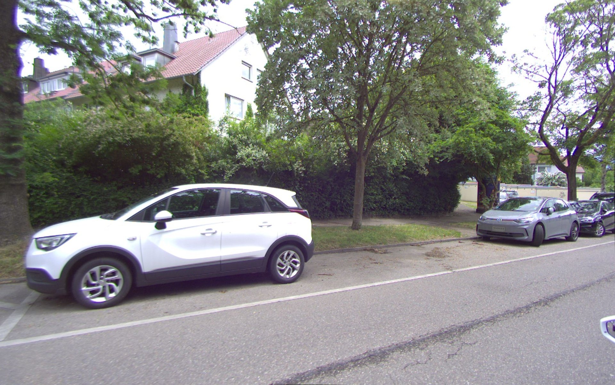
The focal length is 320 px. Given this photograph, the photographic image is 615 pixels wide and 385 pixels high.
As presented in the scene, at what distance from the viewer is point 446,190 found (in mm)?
18428

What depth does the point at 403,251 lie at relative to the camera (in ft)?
27.3

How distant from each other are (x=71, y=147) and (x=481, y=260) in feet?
38.1

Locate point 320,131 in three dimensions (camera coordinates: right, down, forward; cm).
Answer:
(40, -232, 1193)

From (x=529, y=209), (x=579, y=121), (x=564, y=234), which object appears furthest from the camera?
(x=579, y=121)

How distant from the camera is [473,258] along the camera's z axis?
7.44 meters

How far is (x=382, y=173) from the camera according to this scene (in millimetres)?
15767

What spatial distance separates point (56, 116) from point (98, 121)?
2771 mm

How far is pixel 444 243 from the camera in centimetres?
951

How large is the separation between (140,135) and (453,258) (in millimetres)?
9155

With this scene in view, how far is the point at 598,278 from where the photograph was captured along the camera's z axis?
5926 mm

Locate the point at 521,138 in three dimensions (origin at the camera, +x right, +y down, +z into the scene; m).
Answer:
(9.21, -2.34, 13.70)

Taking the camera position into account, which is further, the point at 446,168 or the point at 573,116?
the point at 573,116

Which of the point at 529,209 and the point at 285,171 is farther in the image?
the point at 285,171

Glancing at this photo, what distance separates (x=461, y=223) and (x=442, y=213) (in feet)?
14.7

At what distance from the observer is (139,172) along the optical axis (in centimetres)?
1096

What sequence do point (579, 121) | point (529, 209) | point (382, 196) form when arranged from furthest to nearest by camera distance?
point (579, 121), point (382, 196), point (529, 209)

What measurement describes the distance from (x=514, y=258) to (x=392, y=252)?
9.28ft

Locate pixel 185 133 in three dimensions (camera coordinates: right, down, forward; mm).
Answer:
(-4092, -1945, 10373)

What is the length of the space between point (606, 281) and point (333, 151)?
9.31 metres

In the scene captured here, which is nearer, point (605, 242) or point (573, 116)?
point (605, 242)

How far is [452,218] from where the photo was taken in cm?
1588

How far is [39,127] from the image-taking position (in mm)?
9336
